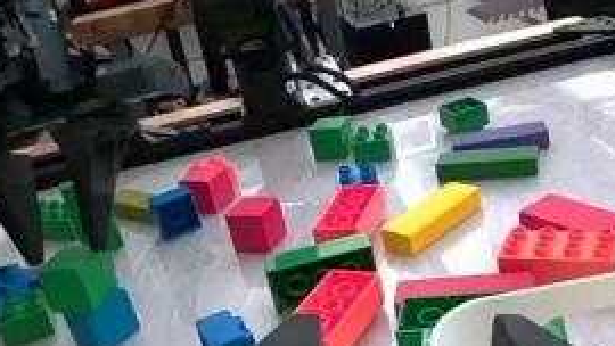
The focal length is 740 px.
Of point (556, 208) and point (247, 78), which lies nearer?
point (556, 208)

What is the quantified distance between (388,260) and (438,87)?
0.362m

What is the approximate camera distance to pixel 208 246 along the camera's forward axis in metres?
0.574

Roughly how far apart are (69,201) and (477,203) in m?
0.338

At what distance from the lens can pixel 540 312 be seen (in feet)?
0.867

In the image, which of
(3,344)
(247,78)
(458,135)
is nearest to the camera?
(3,344)

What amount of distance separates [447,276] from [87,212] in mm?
210

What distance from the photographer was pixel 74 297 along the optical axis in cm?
45.1

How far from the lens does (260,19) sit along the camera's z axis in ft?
2.320

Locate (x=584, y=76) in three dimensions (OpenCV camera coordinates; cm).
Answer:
(27.7, -9.6, 73.4)

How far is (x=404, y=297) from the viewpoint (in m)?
0.401

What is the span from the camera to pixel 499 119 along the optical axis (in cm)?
67.5

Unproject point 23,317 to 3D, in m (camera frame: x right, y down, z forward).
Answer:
(-0.187, 0.096, 0.490)

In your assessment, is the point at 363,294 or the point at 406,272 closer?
the point at 363,294

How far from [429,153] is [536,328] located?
1.843ft

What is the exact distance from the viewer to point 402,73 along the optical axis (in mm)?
852

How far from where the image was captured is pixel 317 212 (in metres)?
0.589

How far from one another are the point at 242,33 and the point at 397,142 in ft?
0.586

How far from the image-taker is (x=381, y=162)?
2.146 feet

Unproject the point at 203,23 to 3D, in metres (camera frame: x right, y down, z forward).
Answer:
(-0.096, -0.138, 0.706)

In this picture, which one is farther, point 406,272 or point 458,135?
point 458,135

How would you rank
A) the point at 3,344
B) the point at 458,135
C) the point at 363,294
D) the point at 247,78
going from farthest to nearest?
the point at 247,78, the point at 458,135, the point at 3,344, the point at 363,294

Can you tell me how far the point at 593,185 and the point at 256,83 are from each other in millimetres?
373
